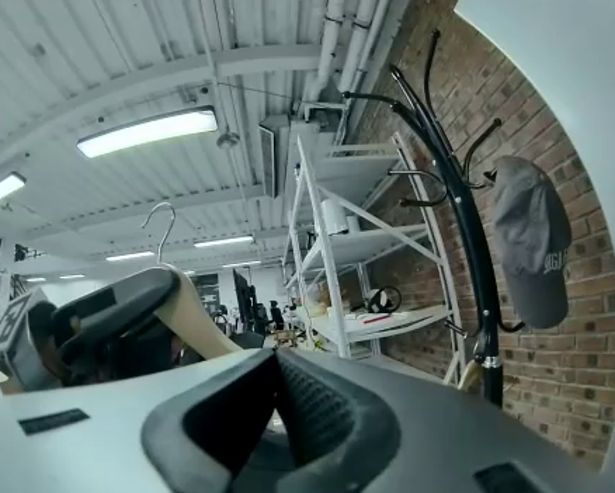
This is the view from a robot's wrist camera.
Compute the norm of the vector from the rack seen at <461, 212> to the point at <115, 174>. A rough figure will do.
Answer: 3.23 meters
How much extra distance from the camera does the point at <115, 174> have compared with the rack seen at <461, 212>? A rough figure will do.
Answer: 1.52 meters
distance from camera to the point at <150, 162>? A rough figure will do.
Answer: 2.00 meters
Looking at this photo, is the point at <214, 205> farther from the camera than the point at <329, 273>? Reply YES or NO.
Answer: YES
